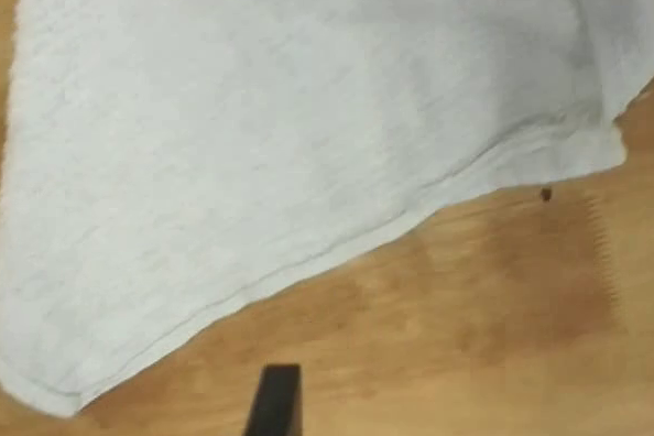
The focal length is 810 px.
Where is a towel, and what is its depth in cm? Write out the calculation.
Pixel: (297, 91)
Opposite edges: (4, 149), (623, 149)
Span in the image = 623 − 4 = 619 px
Real span ≈ 26.3 cm
Distance = focal length × real span ÷ span in the image = 810 × 26.3 ÷ 619 = 34.4 cm
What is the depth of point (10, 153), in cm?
34.9
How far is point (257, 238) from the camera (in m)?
0.363
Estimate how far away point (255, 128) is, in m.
0.343
